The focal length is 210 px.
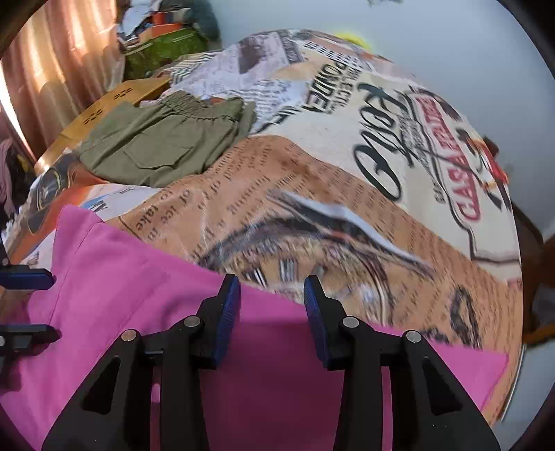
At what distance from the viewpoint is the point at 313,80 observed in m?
0.30

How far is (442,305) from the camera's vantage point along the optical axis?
106mm

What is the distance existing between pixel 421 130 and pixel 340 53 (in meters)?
0.27

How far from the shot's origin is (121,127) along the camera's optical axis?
0.906 feet

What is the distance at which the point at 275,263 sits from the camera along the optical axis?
122 millimetres

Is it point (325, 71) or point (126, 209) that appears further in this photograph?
point (325, 71)

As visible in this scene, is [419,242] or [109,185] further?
[109,185]

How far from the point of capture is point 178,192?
0.457ft

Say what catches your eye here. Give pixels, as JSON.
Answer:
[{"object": "green patterned container", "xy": [162, 47]}]

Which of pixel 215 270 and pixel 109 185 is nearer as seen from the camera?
pixel 215 270

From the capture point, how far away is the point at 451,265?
0.12 meters

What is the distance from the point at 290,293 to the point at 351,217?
0.201 ft

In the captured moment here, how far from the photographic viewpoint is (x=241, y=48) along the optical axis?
0.38 meters

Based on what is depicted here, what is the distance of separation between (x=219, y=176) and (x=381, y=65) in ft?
1.46

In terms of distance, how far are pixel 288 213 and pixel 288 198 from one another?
1.1cm

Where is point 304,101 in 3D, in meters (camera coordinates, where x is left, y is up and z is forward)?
(-0.055, 0.210, 0.305)

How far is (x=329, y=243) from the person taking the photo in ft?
0.41

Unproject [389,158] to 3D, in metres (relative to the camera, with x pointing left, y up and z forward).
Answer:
(-0.115, 0.070, 0.178)
